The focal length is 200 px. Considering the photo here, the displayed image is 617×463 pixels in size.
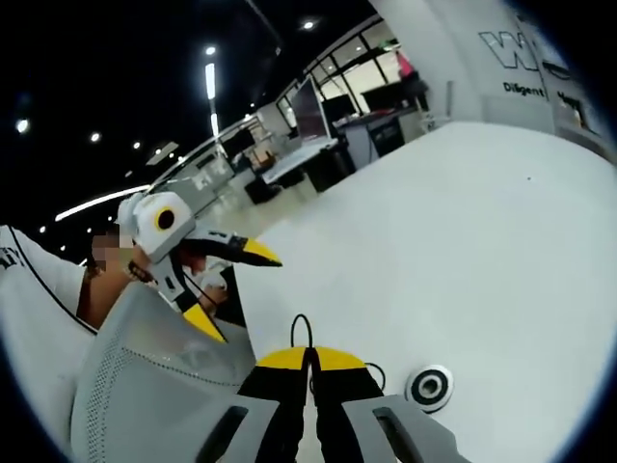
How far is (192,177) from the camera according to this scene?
4.502 m

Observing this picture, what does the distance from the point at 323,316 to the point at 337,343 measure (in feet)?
0.149

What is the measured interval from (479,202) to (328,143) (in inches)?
18.37

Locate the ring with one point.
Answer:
[296, 327]

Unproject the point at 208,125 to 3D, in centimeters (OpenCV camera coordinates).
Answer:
(-251.6, -292.9, 393.2)

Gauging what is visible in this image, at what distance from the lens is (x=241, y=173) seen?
3.450 m

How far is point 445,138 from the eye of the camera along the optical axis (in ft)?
1.796

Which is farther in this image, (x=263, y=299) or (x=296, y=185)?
(x=296, y=185)

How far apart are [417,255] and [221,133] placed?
18.853 ft

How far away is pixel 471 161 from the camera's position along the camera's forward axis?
1.182 feet

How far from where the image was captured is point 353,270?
283mm

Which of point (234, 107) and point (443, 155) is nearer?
point (443, 155)

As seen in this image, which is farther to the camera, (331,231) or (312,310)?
(331,231)

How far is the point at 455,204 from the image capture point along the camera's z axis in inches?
11.18

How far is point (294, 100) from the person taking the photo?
68.6cm

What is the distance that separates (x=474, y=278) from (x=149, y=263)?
1.216 feet

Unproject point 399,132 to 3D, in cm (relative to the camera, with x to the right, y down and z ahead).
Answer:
(95.3, -121.0, 180.8)

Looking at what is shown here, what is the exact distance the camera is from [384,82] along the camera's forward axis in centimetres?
240.5
